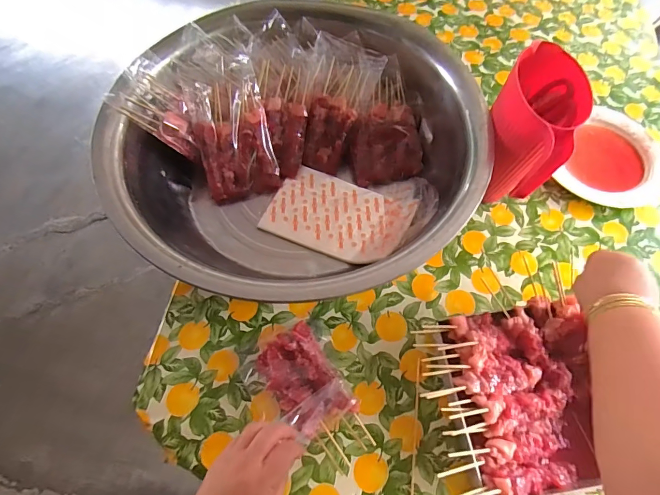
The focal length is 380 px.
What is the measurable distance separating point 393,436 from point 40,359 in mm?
1299

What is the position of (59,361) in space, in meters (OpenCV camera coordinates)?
(-0.927, 0.390, 1.305)

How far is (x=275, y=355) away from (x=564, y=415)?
1.374ft

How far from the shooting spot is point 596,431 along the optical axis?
1.151 feet

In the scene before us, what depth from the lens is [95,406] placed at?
1266 millimetres

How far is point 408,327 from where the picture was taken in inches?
23.78

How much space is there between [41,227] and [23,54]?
3.283 ft

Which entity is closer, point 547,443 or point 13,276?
point 547,443

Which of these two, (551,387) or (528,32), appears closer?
(551,387)

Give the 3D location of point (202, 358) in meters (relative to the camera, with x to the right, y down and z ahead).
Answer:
(-0.193, 0.169, 0.578)

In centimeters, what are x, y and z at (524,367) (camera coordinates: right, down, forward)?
(27.5, 16.9, 53.8)

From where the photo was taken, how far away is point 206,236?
0.652 metres

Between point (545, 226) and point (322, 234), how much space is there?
402 millimetres

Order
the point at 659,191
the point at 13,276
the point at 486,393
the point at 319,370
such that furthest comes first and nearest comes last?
the point at 13,276 > the point at 659,191 > the point at 319,370 > the point at 486,393

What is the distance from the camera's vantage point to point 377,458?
0.523m

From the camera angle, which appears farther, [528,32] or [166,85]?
[528,32]

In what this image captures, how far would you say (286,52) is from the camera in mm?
730

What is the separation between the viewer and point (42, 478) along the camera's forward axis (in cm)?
111.2

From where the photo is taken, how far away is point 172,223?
621 millimetres

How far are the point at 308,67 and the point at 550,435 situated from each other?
717 mm

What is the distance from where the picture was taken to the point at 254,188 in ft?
2.300

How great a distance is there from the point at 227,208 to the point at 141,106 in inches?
8.53

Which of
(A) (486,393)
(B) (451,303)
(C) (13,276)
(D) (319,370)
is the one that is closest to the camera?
(A) (486,393)
